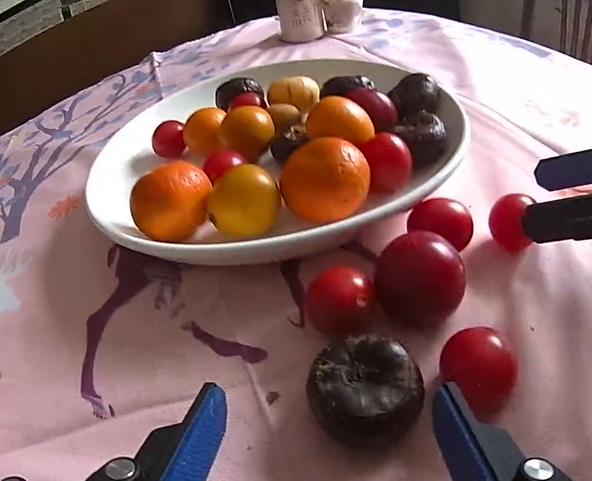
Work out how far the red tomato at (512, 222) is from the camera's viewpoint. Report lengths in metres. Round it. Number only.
0.17

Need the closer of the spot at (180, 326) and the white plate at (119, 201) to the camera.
spot at (180, 326)

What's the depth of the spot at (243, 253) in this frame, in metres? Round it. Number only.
0.17

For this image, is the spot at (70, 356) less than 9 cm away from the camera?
No

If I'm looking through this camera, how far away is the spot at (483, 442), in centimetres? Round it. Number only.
8

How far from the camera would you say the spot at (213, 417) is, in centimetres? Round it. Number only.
11

